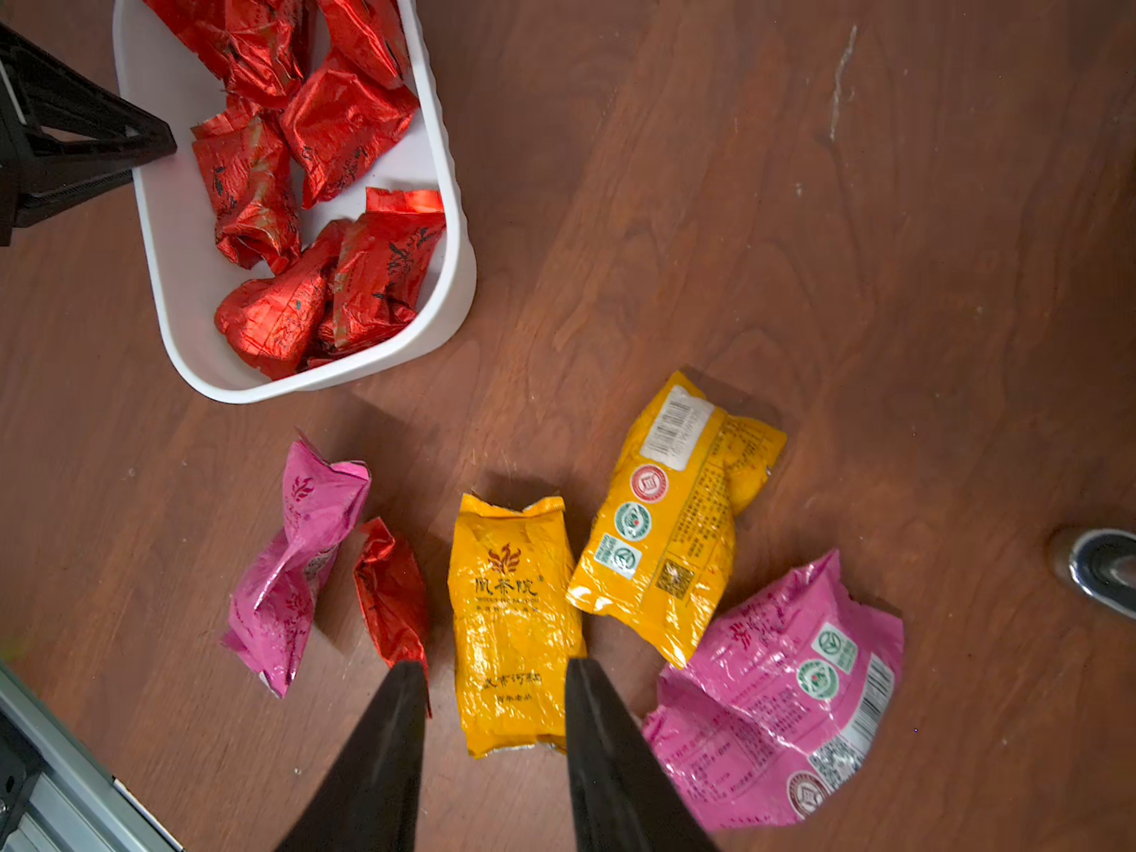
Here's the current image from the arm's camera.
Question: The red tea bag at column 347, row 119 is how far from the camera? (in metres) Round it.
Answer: Approximately 0.27 meters.

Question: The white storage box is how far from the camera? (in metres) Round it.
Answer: Approximately 0.28 meters.

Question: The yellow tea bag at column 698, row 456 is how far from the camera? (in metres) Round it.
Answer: Approximately 0.20 meters.

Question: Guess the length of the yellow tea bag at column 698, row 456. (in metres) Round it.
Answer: Approximately 0.09 meters.

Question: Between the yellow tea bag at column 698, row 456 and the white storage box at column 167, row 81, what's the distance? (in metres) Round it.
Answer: Approximately 0.36 meters.

